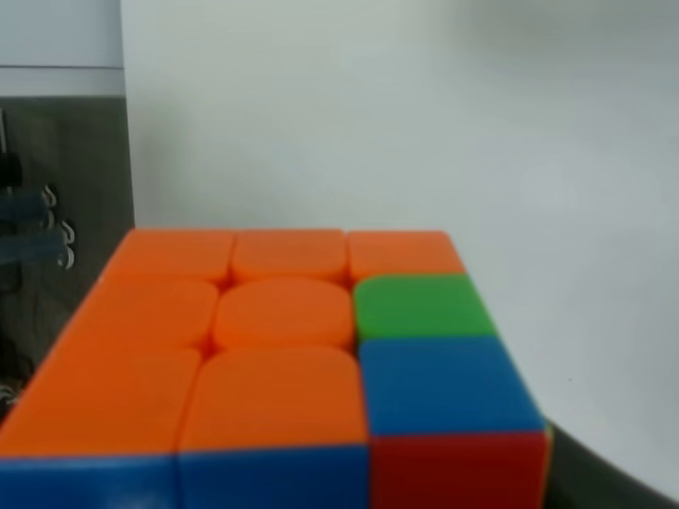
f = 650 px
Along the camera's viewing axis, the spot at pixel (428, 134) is 0.393 m out.
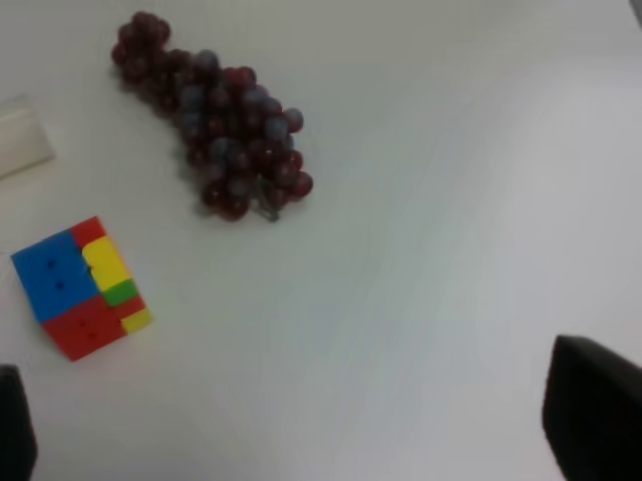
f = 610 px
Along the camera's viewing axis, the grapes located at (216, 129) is 0.437 m out.
